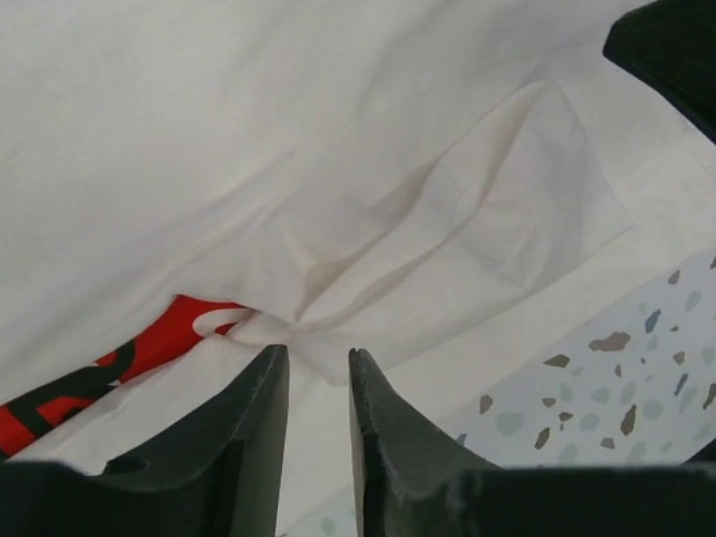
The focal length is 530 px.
Query: How far is pixel column 540, row 191 from me, looking through this camera?
Result: 27.0 centimeters
Query: Pixel column 540, row 191 from pixel column 311, row 505, distance?
Result: 19.4 centimeters
Query: camera to pixel column 449, row 446 distance pls
Result: 8.0 centimeters
Query: Could you estimate how far pixel column 551, row 19 is from the camera?
Result: 25.1 centimeters
